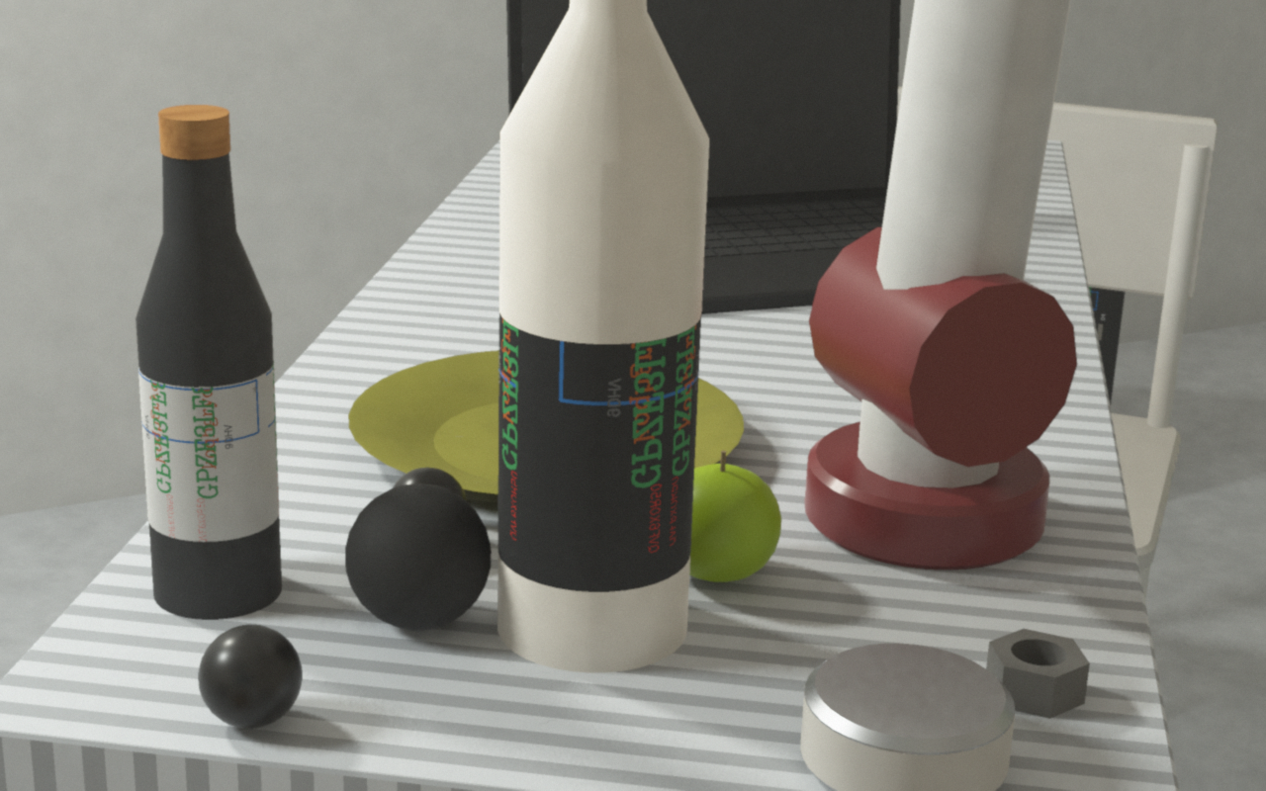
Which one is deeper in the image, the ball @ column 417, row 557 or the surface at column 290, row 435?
surface at column 290, row 435
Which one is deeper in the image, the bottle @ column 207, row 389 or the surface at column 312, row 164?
surface at column 312, row 164
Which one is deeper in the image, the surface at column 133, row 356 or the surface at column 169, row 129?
surface at column 133, row 356
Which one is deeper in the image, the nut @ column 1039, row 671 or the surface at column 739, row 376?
surface at column 739, row 376
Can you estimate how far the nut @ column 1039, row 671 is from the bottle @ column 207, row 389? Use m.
0.38
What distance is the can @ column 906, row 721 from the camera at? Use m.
0.78
